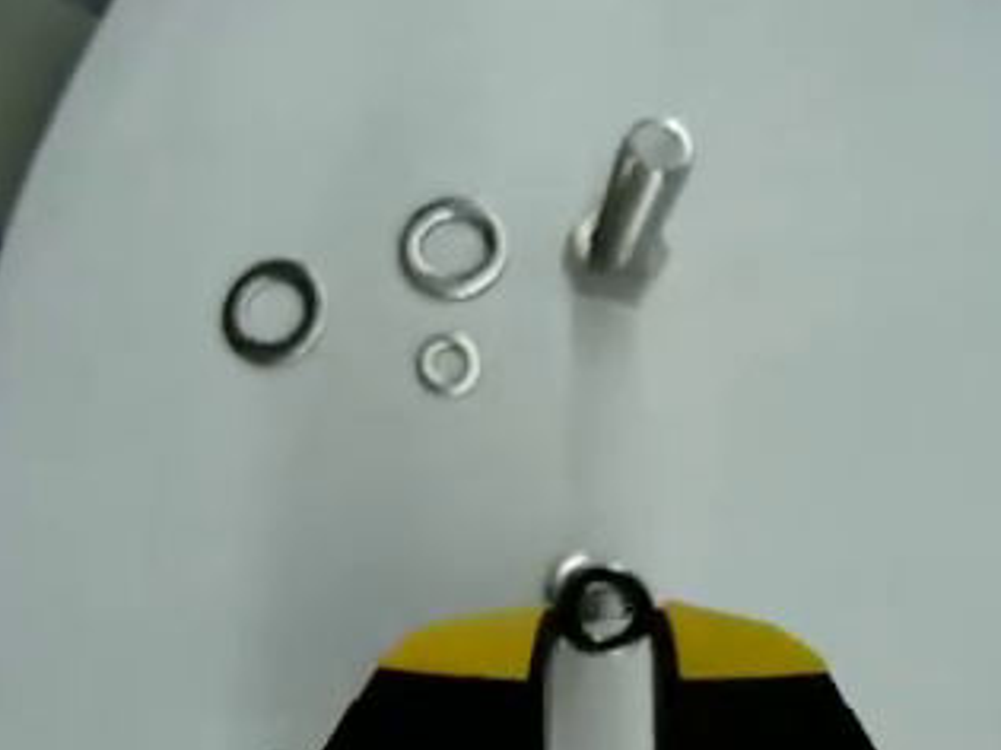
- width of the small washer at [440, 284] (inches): 1.4
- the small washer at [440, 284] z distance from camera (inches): 8.3
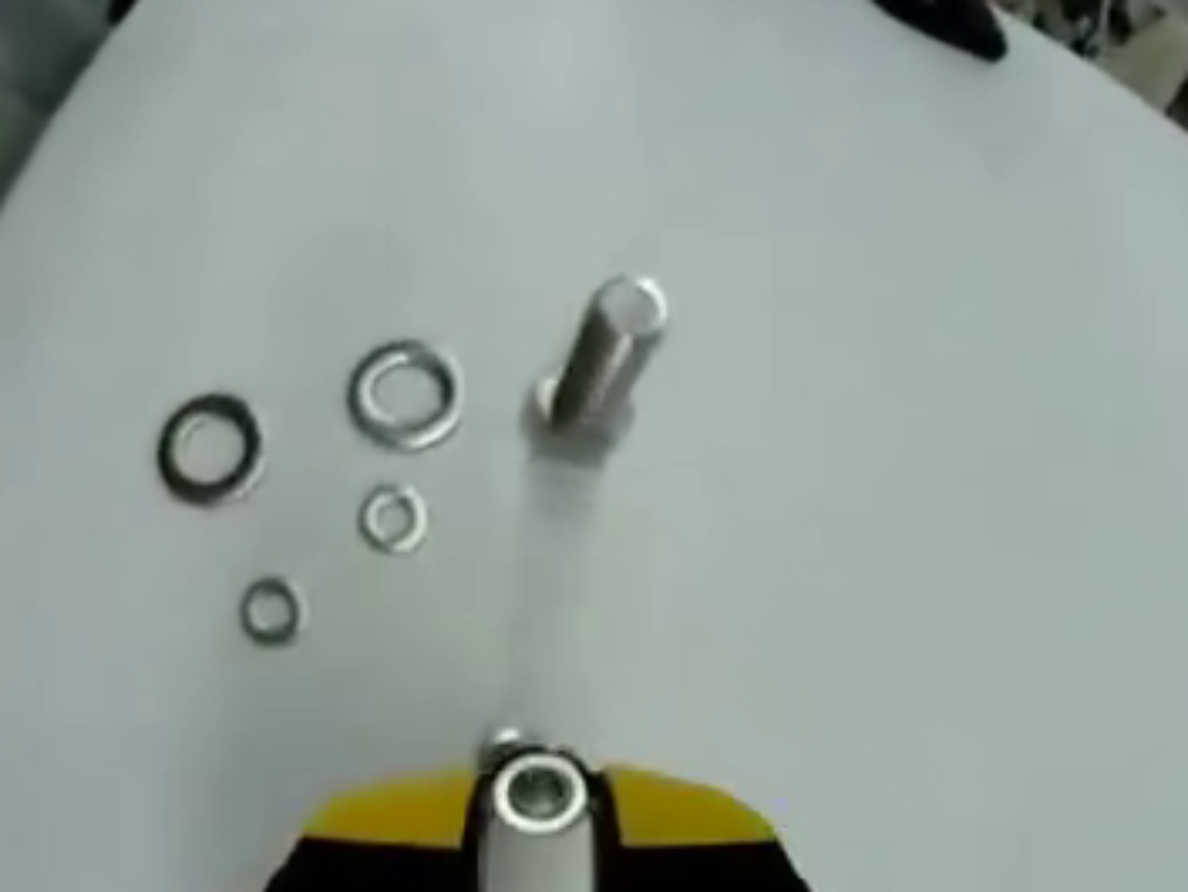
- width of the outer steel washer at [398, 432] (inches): 1.3
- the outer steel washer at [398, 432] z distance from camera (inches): 8.3
